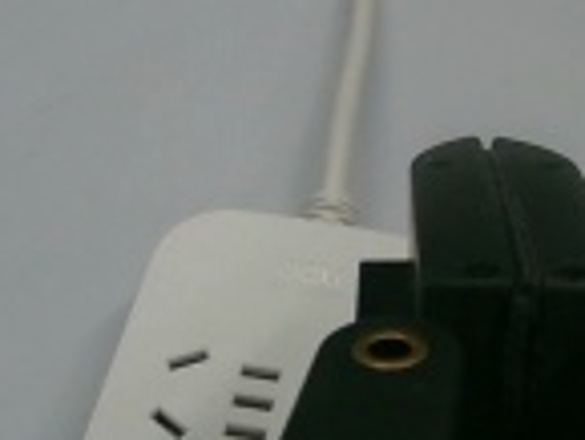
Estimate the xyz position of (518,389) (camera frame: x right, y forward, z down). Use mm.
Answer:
(22, 82, 16)

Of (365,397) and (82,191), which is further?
(82,191)

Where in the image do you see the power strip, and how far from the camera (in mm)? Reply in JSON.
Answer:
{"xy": [211, 357], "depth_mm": 178}

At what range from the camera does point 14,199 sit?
248 mm

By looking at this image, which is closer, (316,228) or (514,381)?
(514,381)

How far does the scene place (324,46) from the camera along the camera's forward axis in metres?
0.29

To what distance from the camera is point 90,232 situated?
0.24 m

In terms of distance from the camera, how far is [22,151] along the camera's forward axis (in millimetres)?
259

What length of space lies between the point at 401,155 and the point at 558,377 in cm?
18.2

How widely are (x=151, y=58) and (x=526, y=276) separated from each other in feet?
0.73

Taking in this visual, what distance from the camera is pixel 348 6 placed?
30.3 cm

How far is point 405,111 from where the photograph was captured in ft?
0.89

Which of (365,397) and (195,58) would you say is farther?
(195,58)

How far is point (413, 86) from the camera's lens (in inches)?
10.96

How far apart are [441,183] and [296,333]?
87 mm

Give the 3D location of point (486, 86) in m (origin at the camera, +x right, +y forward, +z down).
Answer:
(0.063, 0.279, -0.043)

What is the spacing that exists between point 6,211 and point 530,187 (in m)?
0.18

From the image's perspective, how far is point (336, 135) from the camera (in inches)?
9.49
